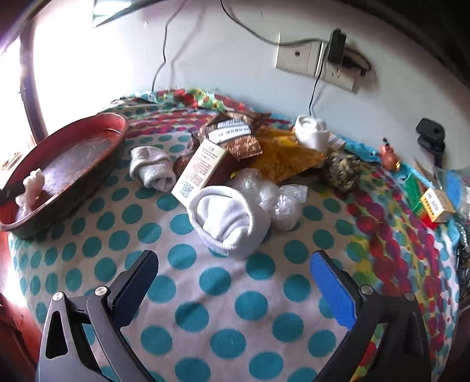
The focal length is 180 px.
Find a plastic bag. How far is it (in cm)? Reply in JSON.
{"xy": [283, 203], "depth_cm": 15.1}
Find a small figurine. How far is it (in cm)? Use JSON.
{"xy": [387, 159], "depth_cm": 27.2}
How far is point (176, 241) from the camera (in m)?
0.156
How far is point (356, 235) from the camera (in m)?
0.169
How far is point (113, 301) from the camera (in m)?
0.056
